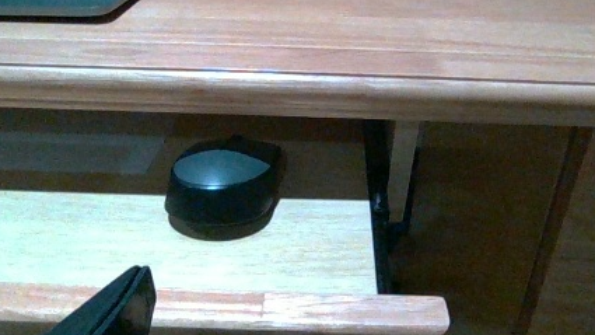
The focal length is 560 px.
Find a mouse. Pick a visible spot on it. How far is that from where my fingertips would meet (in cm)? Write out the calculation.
Where the fingertips would meet: at (365, 283), depth ≈ 10.0 cm
Mouse: at (223, 194), depth ≈ 29.5 cm
Ahead = object depth − fingertip depth = 29.5 − 10.0 = 19.5 cm
Right of the fingertips ≈ -6.0 cm
Down from the fingertips ≈ -0.3 cm
Straight-line distance = √(ahead² + right² + down²) = √(19.5² + (-6.0)² + (-0.3)²) = 20.4 cm
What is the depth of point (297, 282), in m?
0.274
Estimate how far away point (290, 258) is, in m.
0.289
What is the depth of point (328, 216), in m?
0.321
